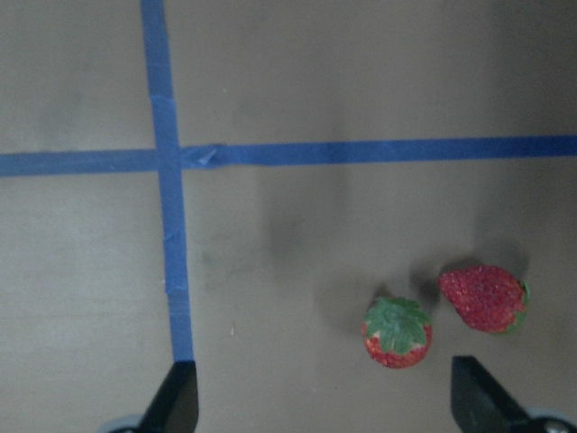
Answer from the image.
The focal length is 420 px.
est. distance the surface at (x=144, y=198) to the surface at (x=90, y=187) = 2.3 cm
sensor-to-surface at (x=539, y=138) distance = 19.3 cm
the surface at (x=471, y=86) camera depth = 18.5 cm
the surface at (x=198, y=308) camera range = 19.9 cm
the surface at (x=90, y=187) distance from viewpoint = 18.2 cm
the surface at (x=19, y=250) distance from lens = 18.6 cm
